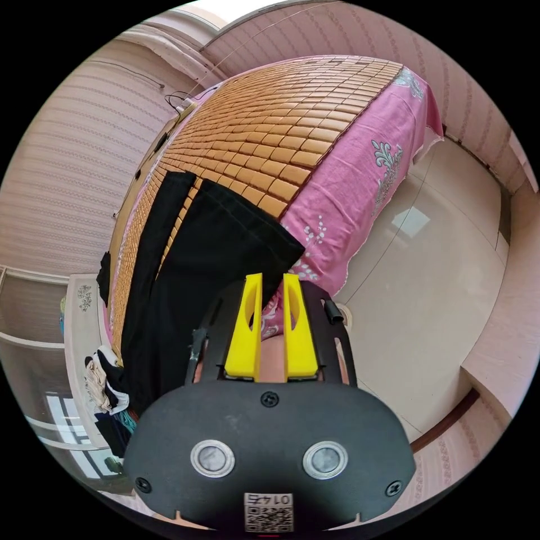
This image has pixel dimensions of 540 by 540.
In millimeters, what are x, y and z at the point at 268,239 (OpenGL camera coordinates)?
(-2, 39, -170)

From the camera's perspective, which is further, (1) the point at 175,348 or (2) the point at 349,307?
(2) the point at 349,307

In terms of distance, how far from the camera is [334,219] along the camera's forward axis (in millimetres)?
159

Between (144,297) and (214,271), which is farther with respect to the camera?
(144,297)

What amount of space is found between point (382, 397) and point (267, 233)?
2.432 ft

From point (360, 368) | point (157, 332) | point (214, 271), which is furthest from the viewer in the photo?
point (360, 368)

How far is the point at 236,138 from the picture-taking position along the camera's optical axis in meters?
0.226

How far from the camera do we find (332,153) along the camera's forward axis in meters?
0.141

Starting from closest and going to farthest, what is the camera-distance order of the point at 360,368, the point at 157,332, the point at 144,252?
the point at 157,332 → the point at 144,252 → the point at 360,368

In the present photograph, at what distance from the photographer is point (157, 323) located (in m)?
0.288

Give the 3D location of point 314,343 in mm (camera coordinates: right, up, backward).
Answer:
(20, -32, -68)

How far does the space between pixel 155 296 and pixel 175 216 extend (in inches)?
7.23

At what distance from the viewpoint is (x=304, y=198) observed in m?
0.158

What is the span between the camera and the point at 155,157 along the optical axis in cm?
61.5

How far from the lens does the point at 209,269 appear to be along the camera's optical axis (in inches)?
8.46

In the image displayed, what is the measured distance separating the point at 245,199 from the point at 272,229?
0.221ft

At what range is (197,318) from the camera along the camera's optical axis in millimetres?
226

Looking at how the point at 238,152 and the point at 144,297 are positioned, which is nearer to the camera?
the point at 238,152

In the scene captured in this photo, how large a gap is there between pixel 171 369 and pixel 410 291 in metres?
0.760

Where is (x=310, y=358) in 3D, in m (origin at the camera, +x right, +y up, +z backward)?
(0.017, -0.036, -0.062)

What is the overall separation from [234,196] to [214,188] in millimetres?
58

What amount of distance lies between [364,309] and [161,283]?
2.072 ft

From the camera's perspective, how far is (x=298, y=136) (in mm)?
162
